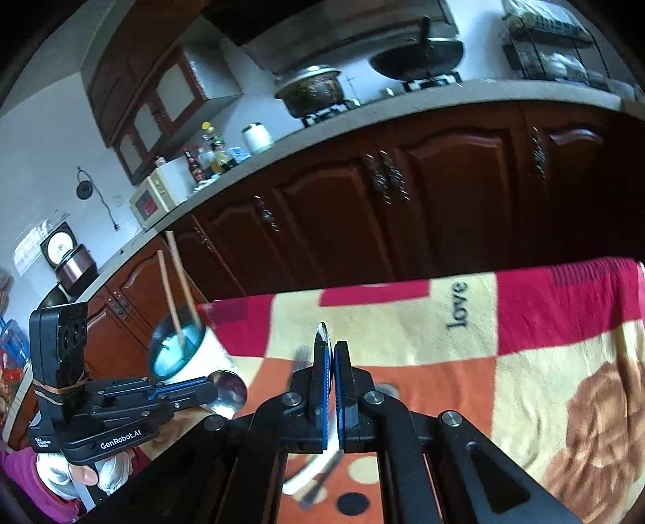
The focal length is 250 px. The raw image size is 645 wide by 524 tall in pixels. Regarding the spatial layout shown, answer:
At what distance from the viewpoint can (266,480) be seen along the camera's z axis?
0.154ft

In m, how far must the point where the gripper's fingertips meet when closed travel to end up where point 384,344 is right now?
0.20

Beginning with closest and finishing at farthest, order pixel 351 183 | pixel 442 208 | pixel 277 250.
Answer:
pixel 442 208 → pixel 351 183 → pixel 277 250

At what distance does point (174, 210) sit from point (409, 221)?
990 millimetres

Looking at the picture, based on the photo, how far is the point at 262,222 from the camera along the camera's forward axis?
2.769 feet

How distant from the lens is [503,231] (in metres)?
0.55

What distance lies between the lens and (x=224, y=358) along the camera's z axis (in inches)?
13.22

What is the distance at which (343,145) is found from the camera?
0.57 m

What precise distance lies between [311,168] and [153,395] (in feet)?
2.16

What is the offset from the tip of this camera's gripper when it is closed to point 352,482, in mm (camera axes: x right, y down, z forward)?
(27, 162, 65)

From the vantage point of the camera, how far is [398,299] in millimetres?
309

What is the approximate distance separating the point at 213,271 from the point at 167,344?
88.5 centimetres

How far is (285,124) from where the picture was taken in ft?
3.56

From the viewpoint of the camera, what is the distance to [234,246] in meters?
0.98

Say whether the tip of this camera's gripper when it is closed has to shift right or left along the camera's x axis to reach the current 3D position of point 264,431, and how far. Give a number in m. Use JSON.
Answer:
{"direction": "left", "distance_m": 0.019}

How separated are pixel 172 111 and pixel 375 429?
1519mm

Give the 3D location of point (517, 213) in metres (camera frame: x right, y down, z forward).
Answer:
(0.515, -0.194, 0.497)

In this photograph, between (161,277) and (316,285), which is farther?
(161,277)

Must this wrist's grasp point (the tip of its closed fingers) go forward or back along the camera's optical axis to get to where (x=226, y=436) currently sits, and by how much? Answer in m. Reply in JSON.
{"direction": "back", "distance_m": 0.063}

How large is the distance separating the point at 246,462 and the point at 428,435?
0.188ft

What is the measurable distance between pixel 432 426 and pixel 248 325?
41.2 centimetres

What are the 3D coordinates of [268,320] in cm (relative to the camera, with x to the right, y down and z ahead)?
(-9.7, 5.8, 41.8)

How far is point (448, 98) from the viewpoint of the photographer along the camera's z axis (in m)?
0.38

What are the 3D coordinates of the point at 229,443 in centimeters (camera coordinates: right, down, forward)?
(-3.1, 5.1, 6.4)

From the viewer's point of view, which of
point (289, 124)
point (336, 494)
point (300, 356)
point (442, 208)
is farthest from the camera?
point (289, 124)

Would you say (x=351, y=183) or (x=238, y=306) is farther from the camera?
(x=351, y=183)

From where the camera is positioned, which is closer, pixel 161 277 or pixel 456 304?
pixel 456 304
